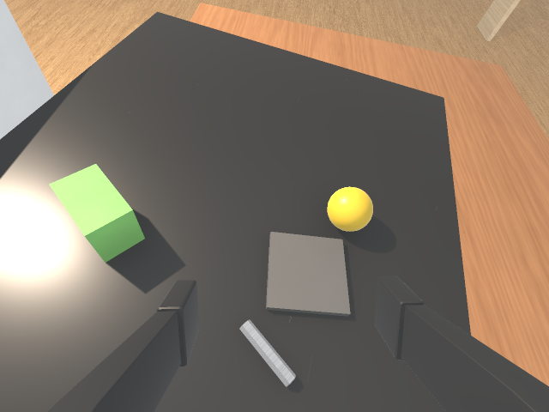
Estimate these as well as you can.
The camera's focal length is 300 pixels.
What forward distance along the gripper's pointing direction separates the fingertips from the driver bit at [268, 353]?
2.2 inches forward.
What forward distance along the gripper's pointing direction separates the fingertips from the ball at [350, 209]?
4.6 inches forward.
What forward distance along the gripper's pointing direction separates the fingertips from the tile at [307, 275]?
3.9 inches forward.
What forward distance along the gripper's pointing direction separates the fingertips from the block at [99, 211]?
3.2 inches forward.
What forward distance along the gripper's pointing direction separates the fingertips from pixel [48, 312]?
2.6 inches forward.
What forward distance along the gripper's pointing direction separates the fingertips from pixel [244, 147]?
7.9 inches forward.
